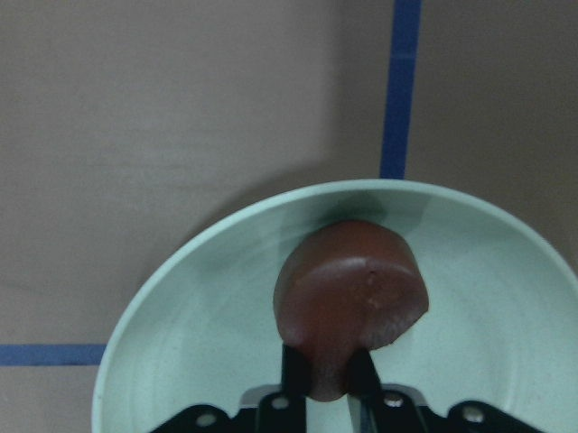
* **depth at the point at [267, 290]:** 7 inches
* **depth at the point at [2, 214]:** 6 inches
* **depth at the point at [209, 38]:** 6 inches
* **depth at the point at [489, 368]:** 7 inches
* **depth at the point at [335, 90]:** 6 inches
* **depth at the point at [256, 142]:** 6 inches
